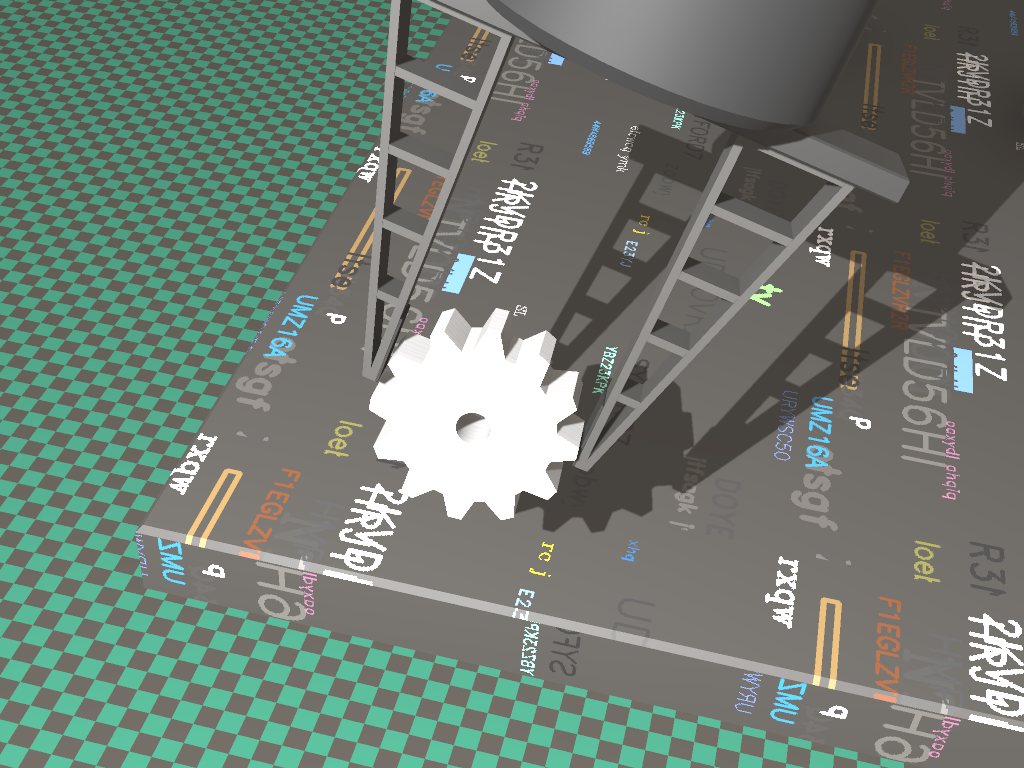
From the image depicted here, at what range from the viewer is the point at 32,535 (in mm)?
1690

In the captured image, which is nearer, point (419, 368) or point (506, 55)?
point (506, 55)

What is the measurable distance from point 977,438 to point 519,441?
224mm

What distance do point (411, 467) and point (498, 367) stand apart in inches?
1.40

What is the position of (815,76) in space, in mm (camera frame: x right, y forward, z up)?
(59, 273, 60)

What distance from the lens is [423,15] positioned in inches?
110.64

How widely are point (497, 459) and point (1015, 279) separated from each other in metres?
0.31

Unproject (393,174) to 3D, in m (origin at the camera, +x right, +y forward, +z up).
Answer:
(-0.027, 0.322, 0.048)

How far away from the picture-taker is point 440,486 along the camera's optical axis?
34.3 centimetres

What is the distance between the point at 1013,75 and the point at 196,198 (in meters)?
1.74

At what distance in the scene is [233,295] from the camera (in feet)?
6.81

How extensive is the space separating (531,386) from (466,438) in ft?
0.07

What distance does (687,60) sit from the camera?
0.26m

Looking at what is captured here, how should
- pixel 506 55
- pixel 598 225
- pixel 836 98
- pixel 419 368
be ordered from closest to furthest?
pixel 506 55, pixel 419 368, pixel 598 225, pixel 836 98

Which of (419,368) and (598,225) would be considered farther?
(598,225)

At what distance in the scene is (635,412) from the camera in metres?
0.33

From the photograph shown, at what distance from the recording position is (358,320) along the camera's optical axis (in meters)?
0.52

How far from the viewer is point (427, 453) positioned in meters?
0.34

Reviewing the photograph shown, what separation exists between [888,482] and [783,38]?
0.795 ft

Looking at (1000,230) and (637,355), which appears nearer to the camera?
(637,355)

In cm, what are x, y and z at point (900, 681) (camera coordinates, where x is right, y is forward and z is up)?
(11.3, 40.6, -8.6)

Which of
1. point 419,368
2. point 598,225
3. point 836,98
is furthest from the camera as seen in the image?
point 836,98

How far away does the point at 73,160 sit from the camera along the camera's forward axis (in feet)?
7.63
